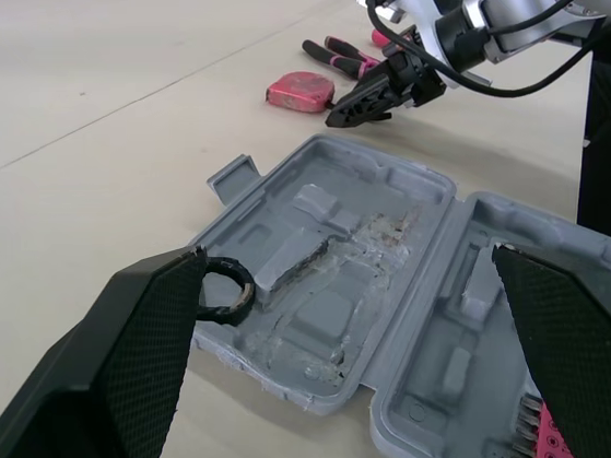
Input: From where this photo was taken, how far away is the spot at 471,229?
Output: From where the picture was taken, the spot at 471,229 is about 283 millimeters away.
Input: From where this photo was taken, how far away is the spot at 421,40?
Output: From where the picture was taken, the spot at 421,40 is about 339 millimeters away.
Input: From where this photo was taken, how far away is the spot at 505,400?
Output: From where the picture was taken, the spot at 505,400 is about 202 millimeters away.
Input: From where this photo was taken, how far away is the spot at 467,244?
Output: From where the picture was taken, the spot at 467,244 is about 270 millimeters away.
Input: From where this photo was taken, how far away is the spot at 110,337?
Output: From where the picture was taken, the spot at 110,337 is about 62 millimeters away.
